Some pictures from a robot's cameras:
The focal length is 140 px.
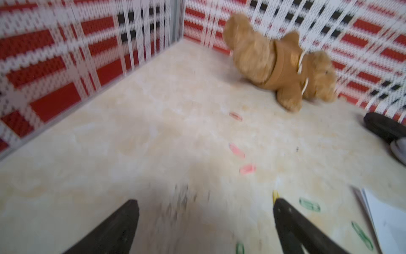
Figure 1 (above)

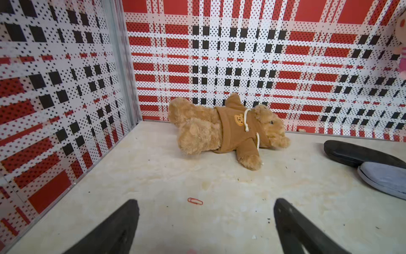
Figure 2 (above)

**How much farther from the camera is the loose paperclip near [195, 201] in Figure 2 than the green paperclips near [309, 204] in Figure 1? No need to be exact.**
6 centimetres.

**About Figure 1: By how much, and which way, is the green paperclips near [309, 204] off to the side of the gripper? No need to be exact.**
14 centimetres right.

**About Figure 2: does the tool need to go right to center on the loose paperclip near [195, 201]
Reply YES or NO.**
NO.

